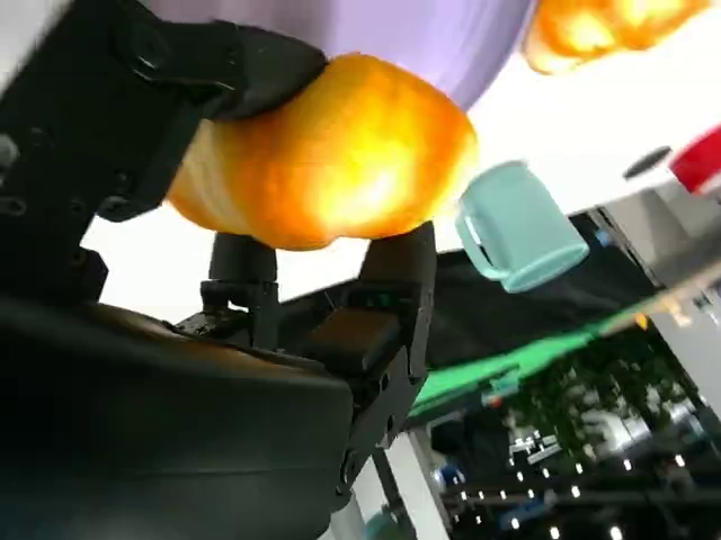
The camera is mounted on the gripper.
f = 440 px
I'm trying to tell which is farther from the camera, the plate at (451,35) or the spot at pixel (546,282). Format: JSON
Answer: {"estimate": "spot at pixel (546,282)"}
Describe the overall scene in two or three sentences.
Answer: A black robotic gripper holds a shiny, golden-orange item that looks like a bread roll above a bright white table. A purple plate-like object, a pale teal mug and another golden item are nearby. The tilted background shows a dark area with a green strip, some foliage and rows of small lights.
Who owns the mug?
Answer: Can't tell from the photo.
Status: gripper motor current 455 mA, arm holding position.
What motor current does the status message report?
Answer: 455 mA
In three-dimensional space, how far apart are the spot at pixel (619,521) and the plate at (451,35)? (in inches) Format: JSON
Answer: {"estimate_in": 189.6}
What depth would a depth sensor at the camera report for the spot at pixel (546,348)? (in inches) Format: JSON
Answer: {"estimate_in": 38.7}
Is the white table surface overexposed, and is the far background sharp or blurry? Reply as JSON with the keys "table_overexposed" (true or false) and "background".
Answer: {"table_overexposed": true, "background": "blurry"}
Compared to the spot at pixel (184,258), how much farther from the lens is the spot at pixel (676,460)? (in inches) Format: JSON
Answer: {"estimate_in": 127.7}
